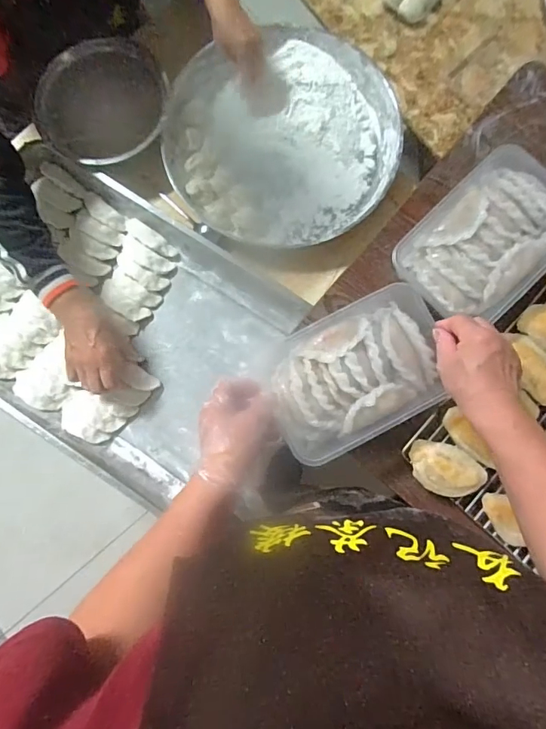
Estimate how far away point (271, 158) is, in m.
0.699
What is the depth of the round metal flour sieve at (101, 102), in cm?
69.4
